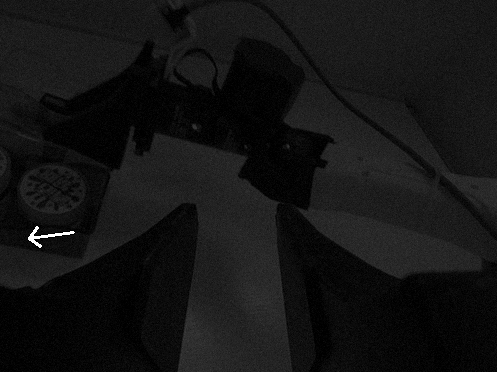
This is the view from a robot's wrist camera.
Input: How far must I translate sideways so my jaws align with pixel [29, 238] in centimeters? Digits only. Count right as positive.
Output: -21.3
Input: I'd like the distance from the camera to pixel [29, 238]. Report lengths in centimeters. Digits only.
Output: 37.6
